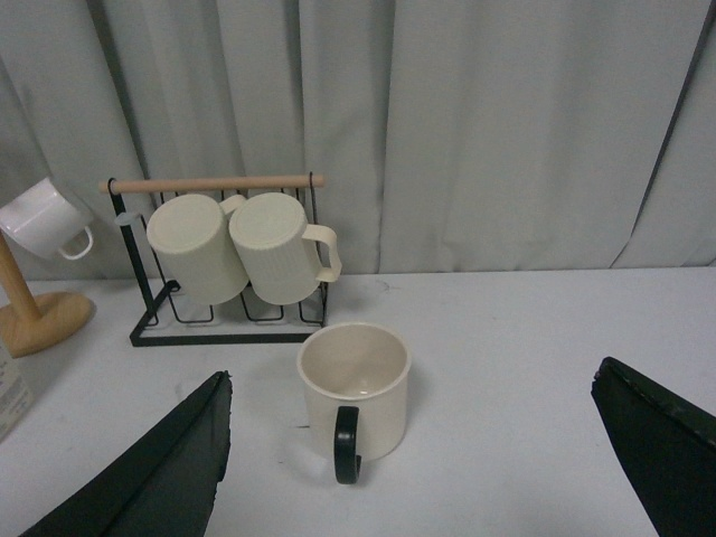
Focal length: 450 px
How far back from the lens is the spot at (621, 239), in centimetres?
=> 60.5cm
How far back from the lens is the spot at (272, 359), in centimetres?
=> 49.6cm
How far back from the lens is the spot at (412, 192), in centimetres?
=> 55.7cm
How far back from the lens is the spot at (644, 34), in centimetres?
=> 45.4cm
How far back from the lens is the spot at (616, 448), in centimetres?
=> 9.2cm
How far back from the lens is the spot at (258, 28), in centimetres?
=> 44.2cm
